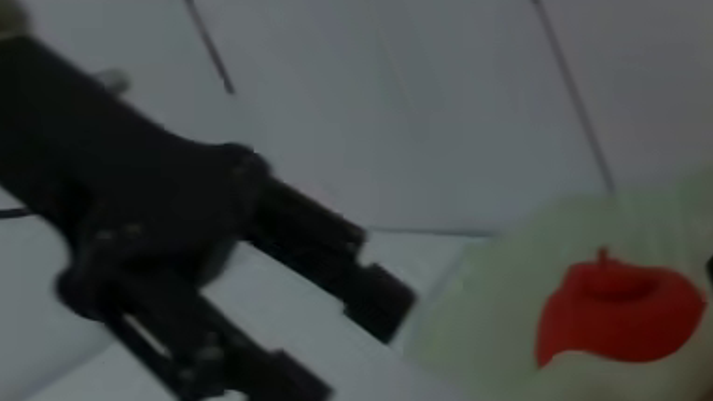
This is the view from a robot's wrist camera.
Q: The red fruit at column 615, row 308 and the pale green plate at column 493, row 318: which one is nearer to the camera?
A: the red fruit
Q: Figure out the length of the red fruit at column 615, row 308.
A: approx. 7 cm
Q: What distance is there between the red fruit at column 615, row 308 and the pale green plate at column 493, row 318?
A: approx. 10 cm
